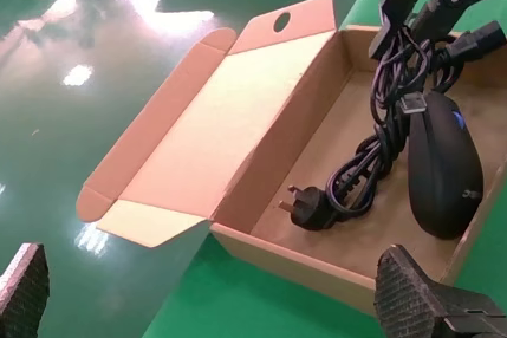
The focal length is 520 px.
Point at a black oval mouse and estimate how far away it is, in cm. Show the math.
Position in the image: (443, 163)
Edges: (440, 92), (449, 239)
Size in pixels = √((449 − 440)² + (239 − 92)²) = 147 px
Actual size ≈ 10.2 cm
Distance = focal length × actual size / size in pixels = 520 × 10.2 / 147 = 36.1 cm
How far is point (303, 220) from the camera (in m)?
0.428
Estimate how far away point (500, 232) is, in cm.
37.0
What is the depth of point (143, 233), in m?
0.459
